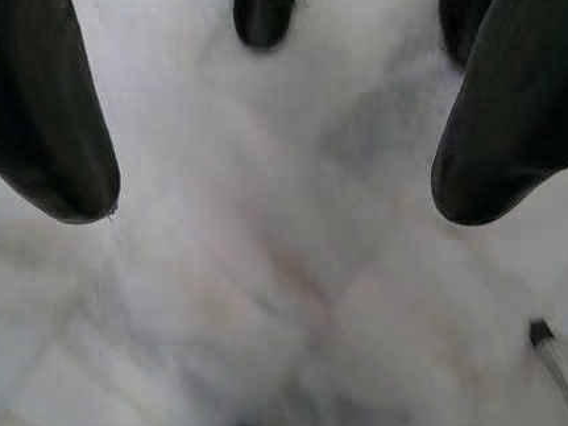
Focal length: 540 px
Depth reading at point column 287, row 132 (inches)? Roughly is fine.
26 inches

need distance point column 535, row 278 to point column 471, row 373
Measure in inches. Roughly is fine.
6 inches

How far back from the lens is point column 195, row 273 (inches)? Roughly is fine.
26 inches

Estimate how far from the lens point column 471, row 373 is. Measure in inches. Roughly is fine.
26 inches

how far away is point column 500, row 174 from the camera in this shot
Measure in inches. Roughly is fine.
3 inches

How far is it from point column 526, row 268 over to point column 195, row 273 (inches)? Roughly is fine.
16 inches

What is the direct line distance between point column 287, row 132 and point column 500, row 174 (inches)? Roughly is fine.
23 inches

